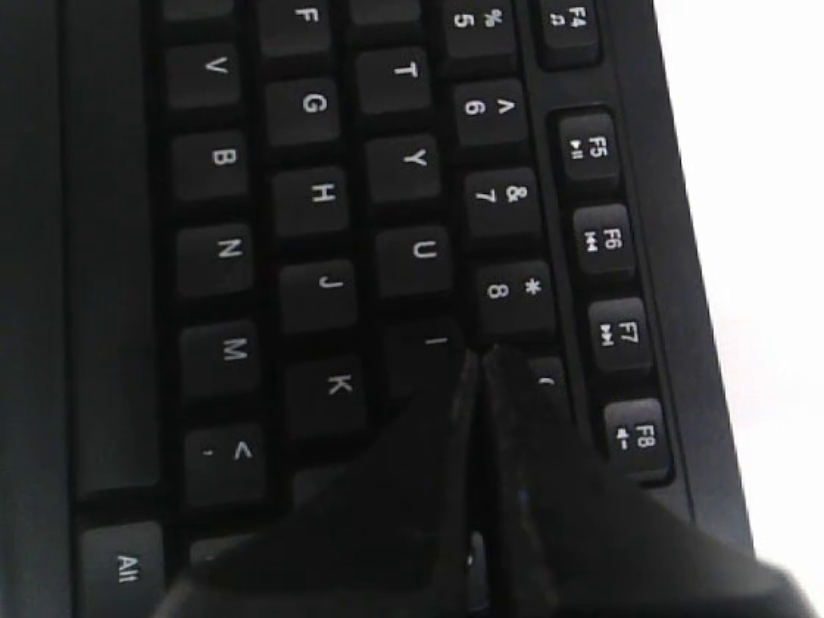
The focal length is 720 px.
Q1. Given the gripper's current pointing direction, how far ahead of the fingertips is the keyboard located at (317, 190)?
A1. 1.5 inches

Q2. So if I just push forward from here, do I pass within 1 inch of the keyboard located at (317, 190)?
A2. No

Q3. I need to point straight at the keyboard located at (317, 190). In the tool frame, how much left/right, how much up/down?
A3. Left 1.2 inches; up 1.2 inches

